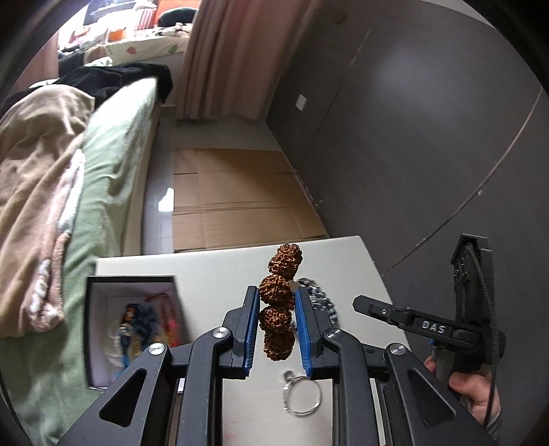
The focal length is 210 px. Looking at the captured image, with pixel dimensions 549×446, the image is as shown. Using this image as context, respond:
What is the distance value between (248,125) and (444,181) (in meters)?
1.385

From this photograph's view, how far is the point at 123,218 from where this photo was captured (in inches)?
16.07

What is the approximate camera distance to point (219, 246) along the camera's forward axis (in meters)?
0.806

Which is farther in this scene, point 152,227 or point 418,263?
point 152,227

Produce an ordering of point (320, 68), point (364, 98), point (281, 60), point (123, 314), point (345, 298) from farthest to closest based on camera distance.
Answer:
point (281, 60) → point (320, 68) → point (364, 98) → point (345, 298) → point (123, 314)

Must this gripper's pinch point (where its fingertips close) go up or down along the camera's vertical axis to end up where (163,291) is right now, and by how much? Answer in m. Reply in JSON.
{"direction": "down", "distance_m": 0.021}

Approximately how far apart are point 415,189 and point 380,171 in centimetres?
16.8

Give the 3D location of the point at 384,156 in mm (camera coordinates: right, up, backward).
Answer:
(397, 302, -660)

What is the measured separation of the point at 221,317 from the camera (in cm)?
23.8

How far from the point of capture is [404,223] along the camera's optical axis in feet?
2.045

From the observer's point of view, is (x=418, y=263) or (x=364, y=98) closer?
(x=418, y=263)

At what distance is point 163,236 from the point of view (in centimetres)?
74.8

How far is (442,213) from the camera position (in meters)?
0.488

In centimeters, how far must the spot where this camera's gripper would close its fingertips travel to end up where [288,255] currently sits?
2.7

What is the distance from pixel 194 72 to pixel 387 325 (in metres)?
1.501

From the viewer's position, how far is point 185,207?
33.82 inches

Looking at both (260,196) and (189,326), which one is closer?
(189,326)

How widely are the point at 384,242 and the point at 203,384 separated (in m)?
0.784

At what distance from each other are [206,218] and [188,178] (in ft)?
0.905

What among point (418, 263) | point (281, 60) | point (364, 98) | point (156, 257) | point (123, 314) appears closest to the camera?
point (123, 314)

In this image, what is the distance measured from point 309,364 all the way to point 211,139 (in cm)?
138.6

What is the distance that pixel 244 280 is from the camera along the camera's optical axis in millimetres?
275

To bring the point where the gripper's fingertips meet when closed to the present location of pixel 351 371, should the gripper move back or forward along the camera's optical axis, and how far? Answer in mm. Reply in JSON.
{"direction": "back", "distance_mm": 77}

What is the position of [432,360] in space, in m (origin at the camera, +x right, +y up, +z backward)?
(0.159, -0.124, -0.143)

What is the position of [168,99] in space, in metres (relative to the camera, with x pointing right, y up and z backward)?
(-0.752, 0.975, -1.099)

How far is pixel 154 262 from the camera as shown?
24.5 centimetres

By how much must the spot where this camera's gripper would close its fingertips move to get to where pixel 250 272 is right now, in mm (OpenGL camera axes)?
(-34, -11, -154)
